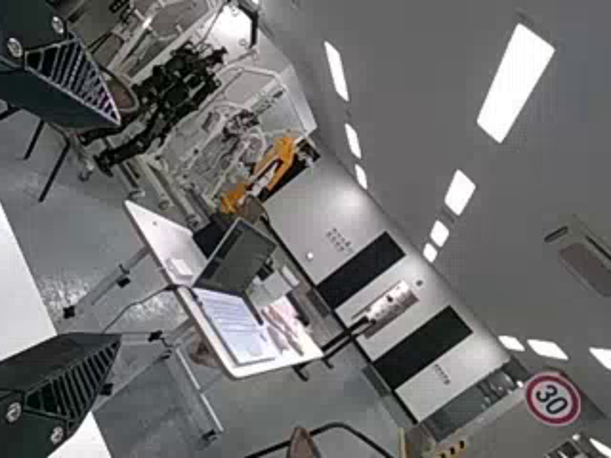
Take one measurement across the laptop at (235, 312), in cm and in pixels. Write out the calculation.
Physical size ≈ 35.8 cm
Opposite edges: (234, 224), (236, 361)
Size in pixels = √((236 − 234)² + (361 − 224)²) = 137 px
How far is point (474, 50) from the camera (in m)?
2.988
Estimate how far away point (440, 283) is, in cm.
844.3
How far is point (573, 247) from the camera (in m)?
3.518
